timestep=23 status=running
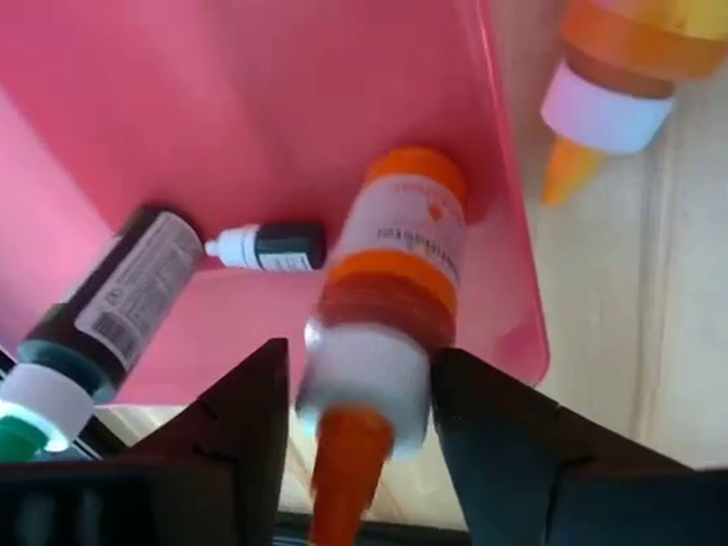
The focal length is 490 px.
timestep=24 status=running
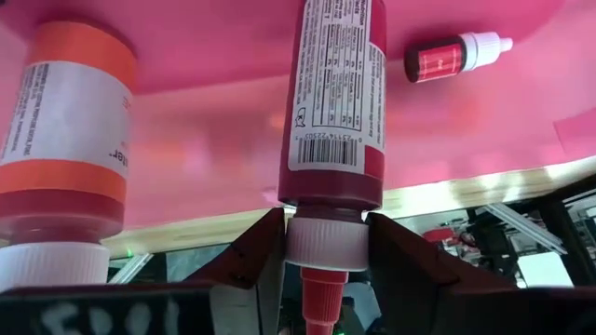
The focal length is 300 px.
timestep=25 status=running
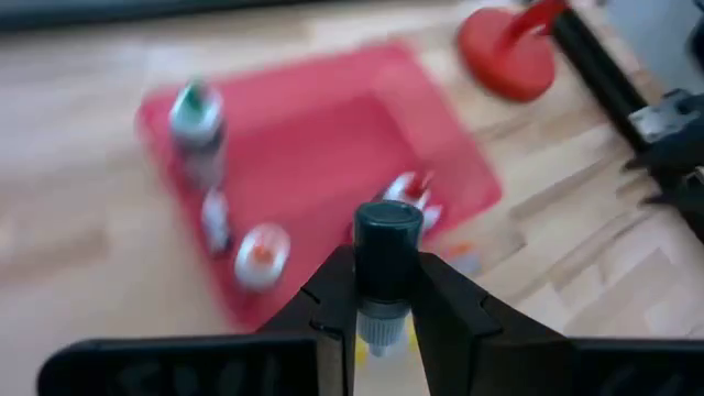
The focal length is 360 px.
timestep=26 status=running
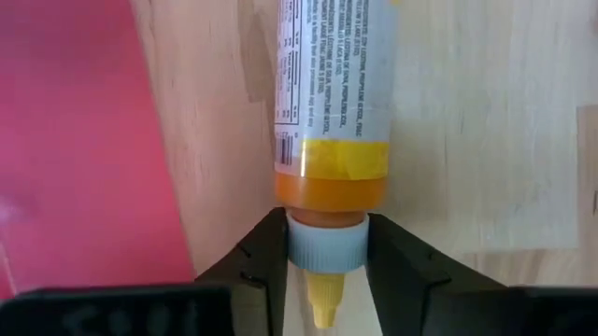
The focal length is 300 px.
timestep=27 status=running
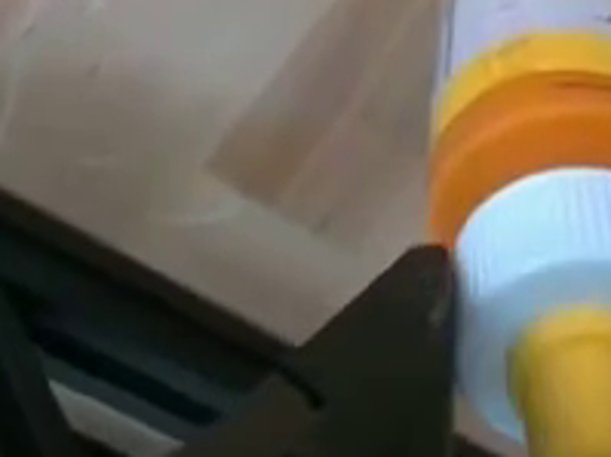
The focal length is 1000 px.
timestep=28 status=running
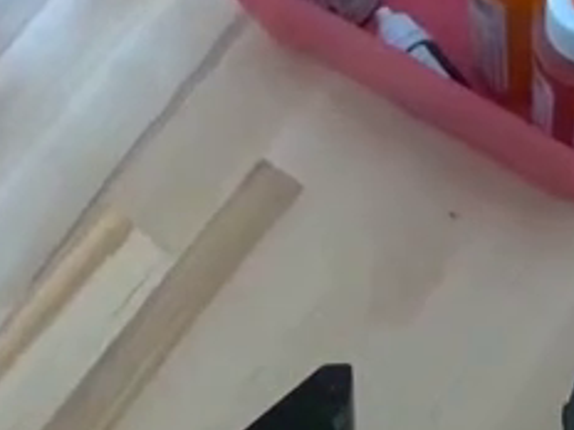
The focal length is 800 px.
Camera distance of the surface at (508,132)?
Its depth is about 24.1cm.

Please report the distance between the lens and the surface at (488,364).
27.3cm.

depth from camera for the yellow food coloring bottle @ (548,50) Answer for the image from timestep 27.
Roughly 11.3cm.

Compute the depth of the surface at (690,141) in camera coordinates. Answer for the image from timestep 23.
Depth: 14.8cm.

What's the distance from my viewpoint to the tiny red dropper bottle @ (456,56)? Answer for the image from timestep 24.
Maybe 13.9cm.

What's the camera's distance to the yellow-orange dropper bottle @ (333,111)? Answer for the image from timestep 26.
About 7.9cm.

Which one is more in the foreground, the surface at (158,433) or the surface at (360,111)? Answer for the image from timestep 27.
That's the surface at (360,111).

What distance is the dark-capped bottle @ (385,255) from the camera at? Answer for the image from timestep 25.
Around 8.8cm.

